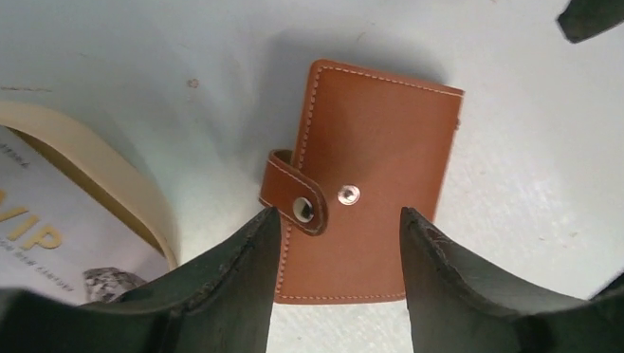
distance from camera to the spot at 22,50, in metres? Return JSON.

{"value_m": 0.150}

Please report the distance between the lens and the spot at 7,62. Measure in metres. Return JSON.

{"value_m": 0.150}

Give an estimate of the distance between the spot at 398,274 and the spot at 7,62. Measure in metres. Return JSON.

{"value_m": 0.177}

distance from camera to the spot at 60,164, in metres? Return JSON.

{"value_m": 0.150}

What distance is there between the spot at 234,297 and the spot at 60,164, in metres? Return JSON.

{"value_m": 0.101}

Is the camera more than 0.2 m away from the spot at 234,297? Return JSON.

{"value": false}

